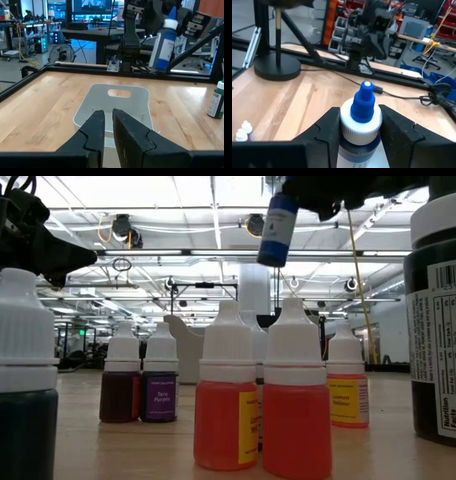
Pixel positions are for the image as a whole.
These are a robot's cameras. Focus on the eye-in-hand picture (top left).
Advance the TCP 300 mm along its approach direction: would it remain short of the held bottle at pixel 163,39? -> No.
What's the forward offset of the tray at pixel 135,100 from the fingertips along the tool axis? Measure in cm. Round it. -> 28 cm from the fingertips.
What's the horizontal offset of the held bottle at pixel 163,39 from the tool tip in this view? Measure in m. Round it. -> It's 0.12 m to the right.
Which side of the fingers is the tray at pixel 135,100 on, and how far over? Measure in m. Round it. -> It's 0.09 m to the right.
